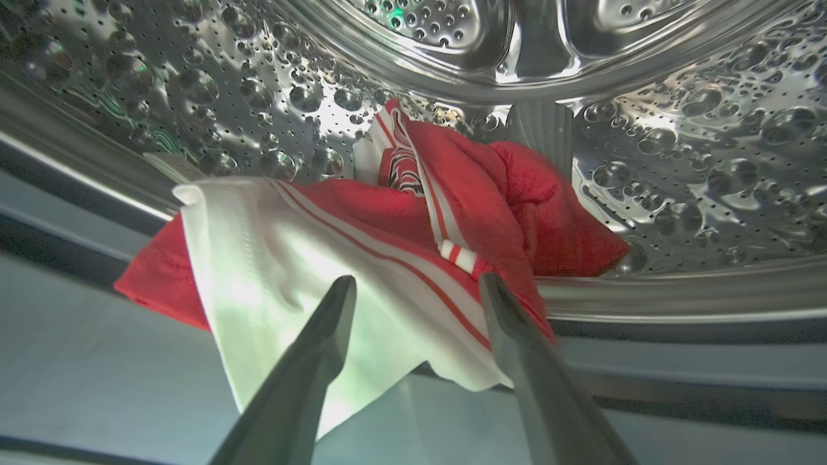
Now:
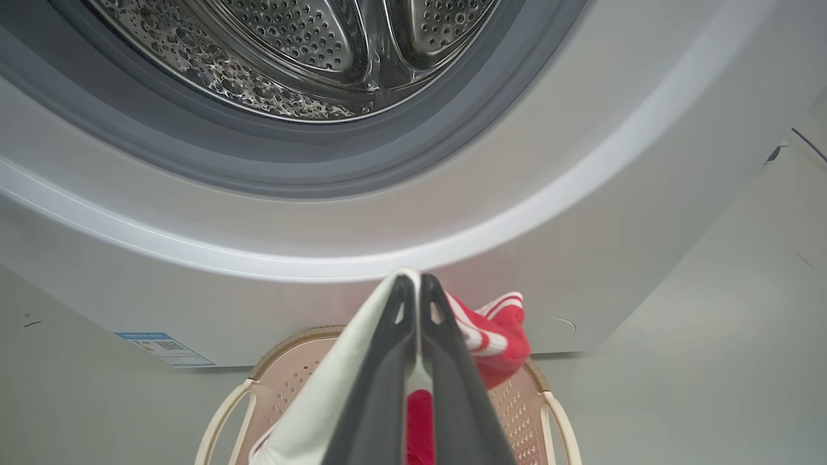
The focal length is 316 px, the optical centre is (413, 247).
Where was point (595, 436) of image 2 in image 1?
out of view
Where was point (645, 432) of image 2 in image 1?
out of view
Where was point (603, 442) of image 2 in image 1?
out of view
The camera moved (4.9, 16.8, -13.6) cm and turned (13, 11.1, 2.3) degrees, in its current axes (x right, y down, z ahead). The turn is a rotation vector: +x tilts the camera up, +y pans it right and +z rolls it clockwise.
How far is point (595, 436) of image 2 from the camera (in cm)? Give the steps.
Same point in image 1: out of view, so can't triangulate
Depth by eye ≈ 43.7 cm
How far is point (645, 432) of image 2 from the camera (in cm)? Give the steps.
Same point in image 1: out of view, so can't triangulate
Depth by eye ≈ 45.1 cm
